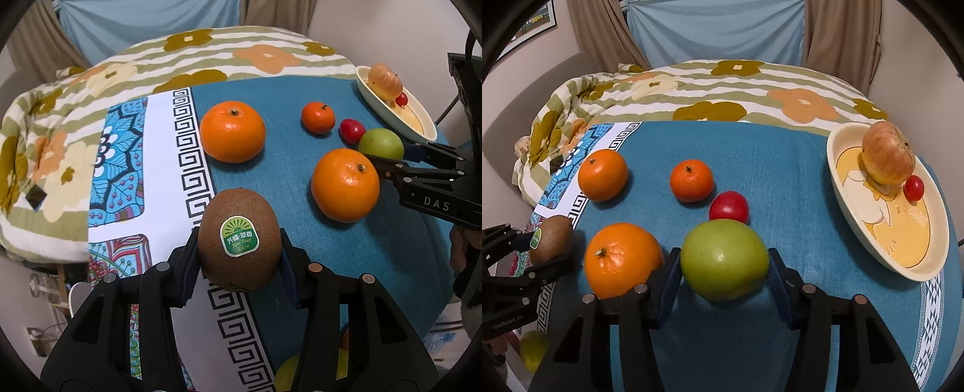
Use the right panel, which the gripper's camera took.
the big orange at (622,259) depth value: 9.3 cm
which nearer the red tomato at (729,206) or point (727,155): The red tomato at (729,206)
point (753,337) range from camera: 10.4 cm
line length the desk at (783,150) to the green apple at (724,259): 15.4 cm
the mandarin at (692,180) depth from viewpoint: 14.5 cm
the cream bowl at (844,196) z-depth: 11.8 cm
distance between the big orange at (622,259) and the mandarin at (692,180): 8.0 cm
